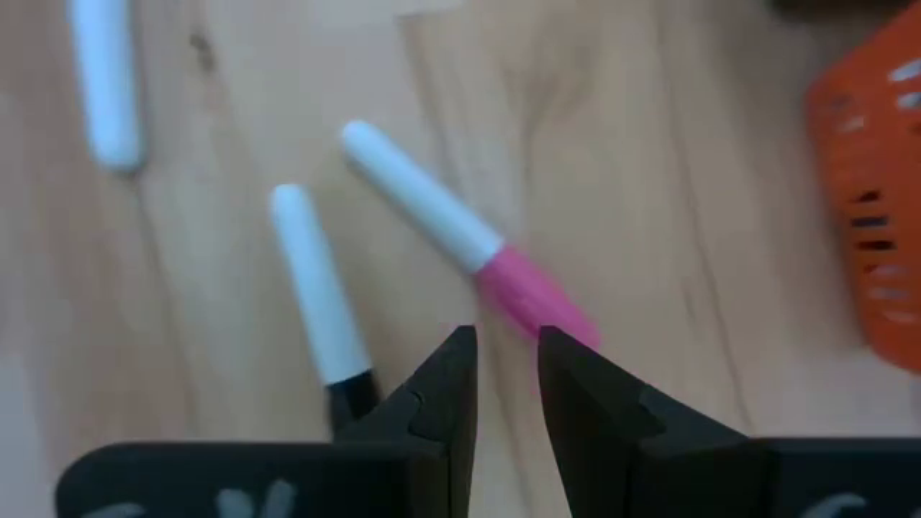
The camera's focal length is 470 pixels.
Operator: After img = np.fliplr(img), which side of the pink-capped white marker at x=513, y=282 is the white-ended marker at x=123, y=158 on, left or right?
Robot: Right.
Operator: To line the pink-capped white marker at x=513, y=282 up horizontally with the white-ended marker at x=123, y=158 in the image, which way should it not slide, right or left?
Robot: Right.
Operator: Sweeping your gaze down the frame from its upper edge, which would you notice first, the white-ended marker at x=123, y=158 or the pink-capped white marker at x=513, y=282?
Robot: The white-ended marker.
